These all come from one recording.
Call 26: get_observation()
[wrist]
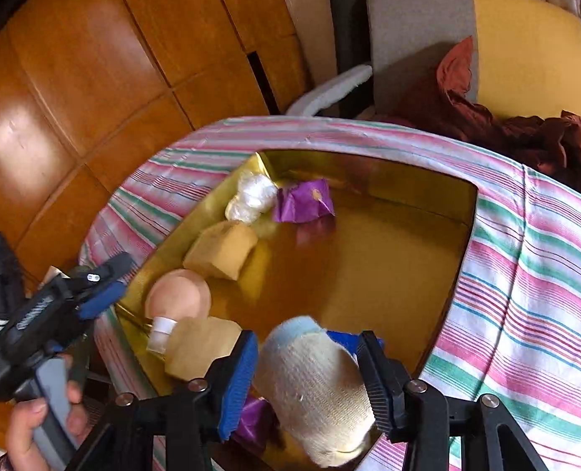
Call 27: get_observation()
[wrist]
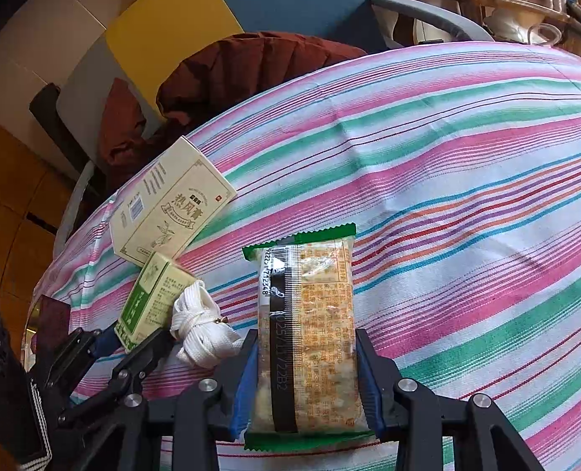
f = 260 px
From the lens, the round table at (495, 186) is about 11.8 cm away.
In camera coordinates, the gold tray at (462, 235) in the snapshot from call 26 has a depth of 20.4 cm.
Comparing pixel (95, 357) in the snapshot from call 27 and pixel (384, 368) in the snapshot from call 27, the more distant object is pixel (95, 357) in the snapshot from call 27.
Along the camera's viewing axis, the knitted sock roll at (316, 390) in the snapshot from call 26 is 9.1 cm out.
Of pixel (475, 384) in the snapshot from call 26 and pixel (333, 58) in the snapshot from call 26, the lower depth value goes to pixel (475, 384) in the snapshot from call 26.
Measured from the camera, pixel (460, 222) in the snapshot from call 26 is 20.8 cm away.
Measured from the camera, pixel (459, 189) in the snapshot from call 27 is 12.8 cm away.
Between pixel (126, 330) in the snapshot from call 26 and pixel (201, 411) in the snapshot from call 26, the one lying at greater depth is pixel (126, 330) in the snapshot from call 26.
